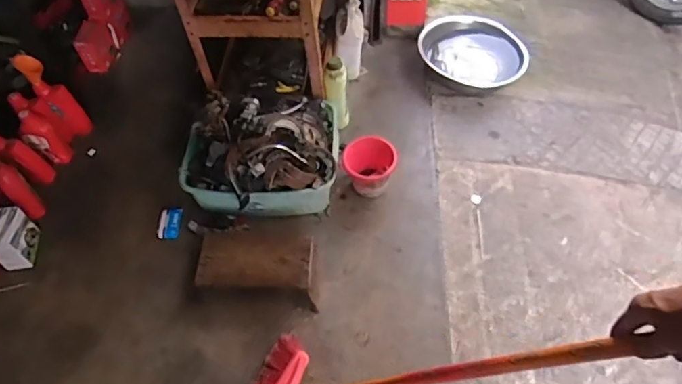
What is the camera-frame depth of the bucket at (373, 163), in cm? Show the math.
Opposite edges: (369, 135), (369, 198)
Physical span parallel to the image plane ≈ 18.0 cm
Span in the image = 198 - 135 = 63 px
Focal length ≈ 530 px
Depth = focal length · physical span / span in the image = 530 · 18.0 / 63 = 151.4 cm
